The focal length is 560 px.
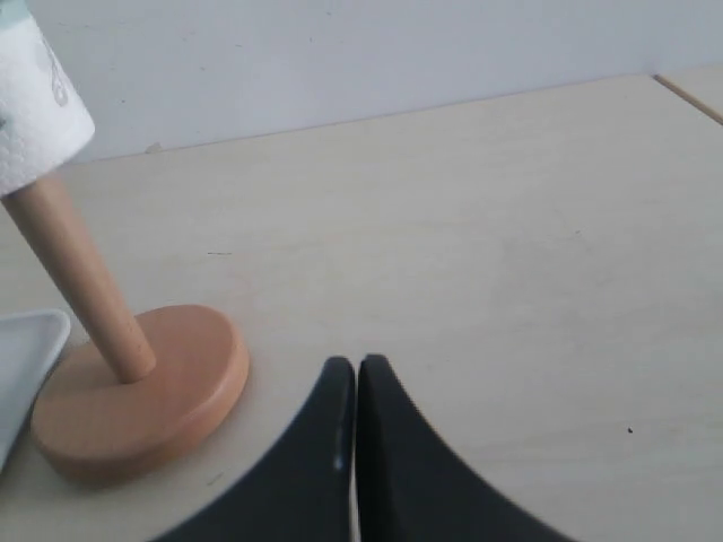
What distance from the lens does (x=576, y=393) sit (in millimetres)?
308

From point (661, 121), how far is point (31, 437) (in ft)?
1.933

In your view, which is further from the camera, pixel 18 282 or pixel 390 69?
pixel 390 69

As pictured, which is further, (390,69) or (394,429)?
(390,69)

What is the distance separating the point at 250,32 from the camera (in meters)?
0.611

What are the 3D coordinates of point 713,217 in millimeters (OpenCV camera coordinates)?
(262, -23, 416)

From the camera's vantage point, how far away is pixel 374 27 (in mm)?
616

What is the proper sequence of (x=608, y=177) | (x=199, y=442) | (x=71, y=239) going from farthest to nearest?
(x=608, y=177)
(x=199, y=442)
(x=71, y=239)

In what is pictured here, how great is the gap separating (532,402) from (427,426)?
24.2 cm

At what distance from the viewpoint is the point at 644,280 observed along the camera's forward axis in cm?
37.2

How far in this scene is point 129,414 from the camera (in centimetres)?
31.3

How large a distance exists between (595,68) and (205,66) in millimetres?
451

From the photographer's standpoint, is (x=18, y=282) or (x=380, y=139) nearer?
(x=18, y=282)

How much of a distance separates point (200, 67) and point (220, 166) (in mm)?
115

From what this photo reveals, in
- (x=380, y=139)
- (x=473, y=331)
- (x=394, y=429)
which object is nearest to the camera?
(x=394, y=429)

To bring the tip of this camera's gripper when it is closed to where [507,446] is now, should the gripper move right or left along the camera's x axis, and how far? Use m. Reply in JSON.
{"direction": "right", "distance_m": 0.076}

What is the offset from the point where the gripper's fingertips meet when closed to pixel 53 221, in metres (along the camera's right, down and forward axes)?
(-0.134, -0.043, 0.127)

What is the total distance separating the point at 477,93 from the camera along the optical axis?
66.7cm

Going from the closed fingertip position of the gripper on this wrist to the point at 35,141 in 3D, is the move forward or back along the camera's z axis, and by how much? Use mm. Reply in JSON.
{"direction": "forward", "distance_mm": 94}

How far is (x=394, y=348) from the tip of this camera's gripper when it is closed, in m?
0.238

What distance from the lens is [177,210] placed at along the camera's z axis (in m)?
0.554

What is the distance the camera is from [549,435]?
11.37 inches

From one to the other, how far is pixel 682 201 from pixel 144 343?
0.405m

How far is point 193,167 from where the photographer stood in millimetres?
632

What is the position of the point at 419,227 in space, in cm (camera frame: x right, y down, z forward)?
(5.0, -1.7, 46.5)

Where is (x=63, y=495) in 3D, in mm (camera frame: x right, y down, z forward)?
(-159, 133, 302)

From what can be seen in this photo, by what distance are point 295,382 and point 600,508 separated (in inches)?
6.97
